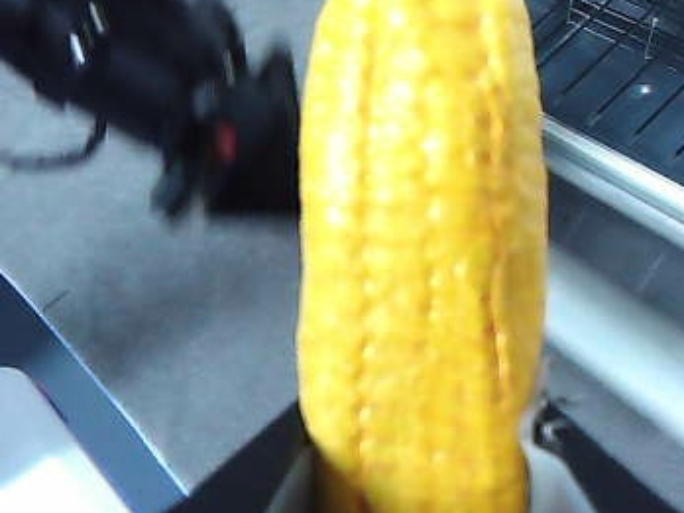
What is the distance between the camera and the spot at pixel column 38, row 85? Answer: In this image, the depth of the spot at pixel column 38, row 85 is roughly 40.7cm.
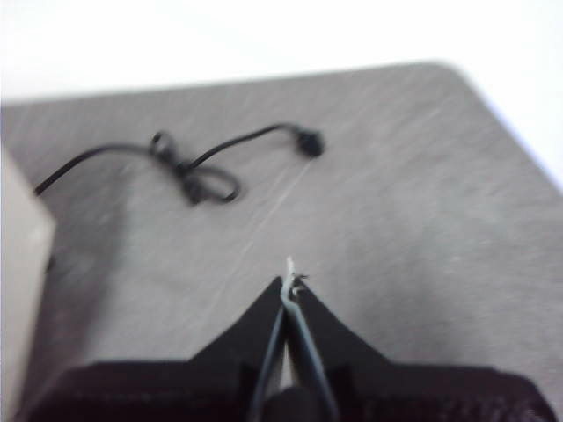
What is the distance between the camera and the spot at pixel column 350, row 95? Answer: In this image, the depth of the spot at pixel column 350, row 95 is roughly 63.1cm.
